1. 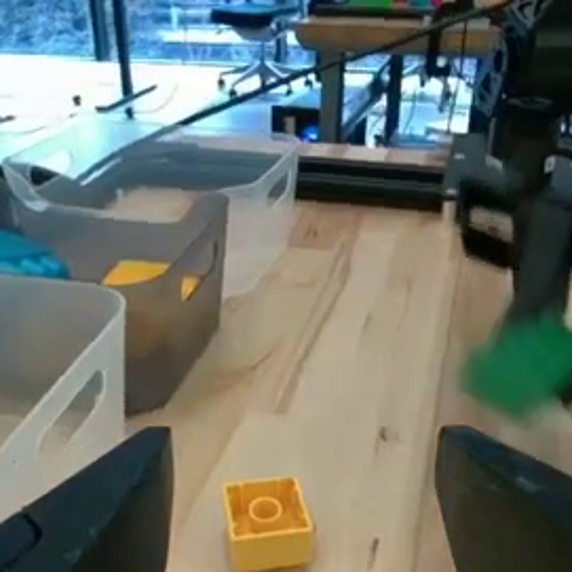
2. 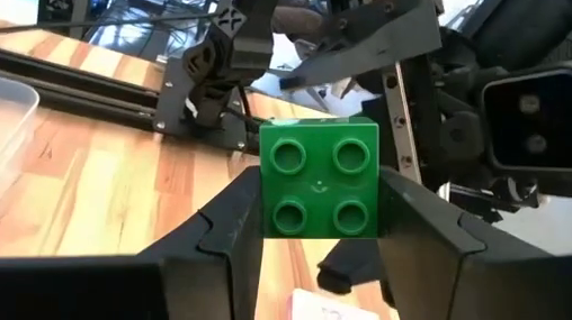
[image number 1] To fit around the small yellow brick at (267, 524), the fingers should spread 3.5 centimetres.
